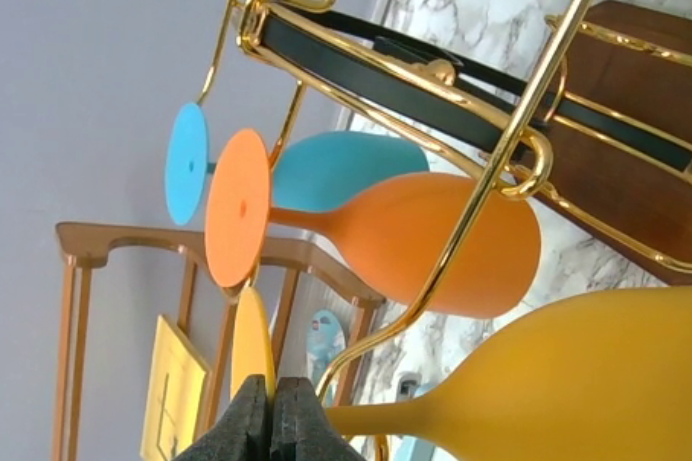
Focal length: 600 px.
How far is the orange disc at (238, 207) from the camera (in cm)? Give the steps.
Physical size ≈ 7.4 cm
Edge pixels: (225, 286), (251, 130)
Size in pixels = sqrt((251 - 225)^2 + (286 - 130)^2) = 158 px
Distance = focal length * physical size / size in pixels = 600 * 7.4 / 158 = 28.1 cm
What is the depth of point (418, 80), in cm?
17.8
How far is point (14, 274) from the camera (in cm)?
67.5
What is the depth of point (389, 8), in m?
0.628
